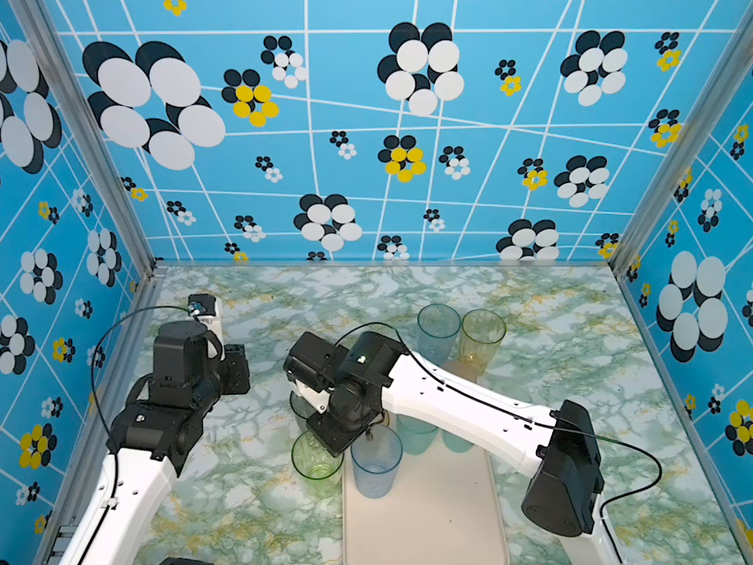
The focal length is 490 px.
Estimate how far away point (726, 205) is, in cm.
91.1
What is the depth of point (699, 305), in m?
0.990
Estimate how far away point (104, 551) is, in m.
0.438
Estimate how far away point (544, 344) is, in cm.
108.1
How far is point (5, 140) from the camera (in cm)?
76.8
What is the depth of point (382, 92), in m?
0.940
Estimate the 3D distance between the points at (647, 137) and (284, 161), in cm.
75.1
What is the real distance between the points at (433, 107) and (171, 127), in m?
0.523
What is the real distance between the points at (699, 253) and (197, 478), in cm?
106.1
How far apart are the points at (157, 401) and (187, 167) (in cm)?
65.3
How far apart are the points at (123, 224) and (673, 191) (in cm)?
123.2
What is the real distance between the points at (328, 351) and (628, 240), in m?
0.908
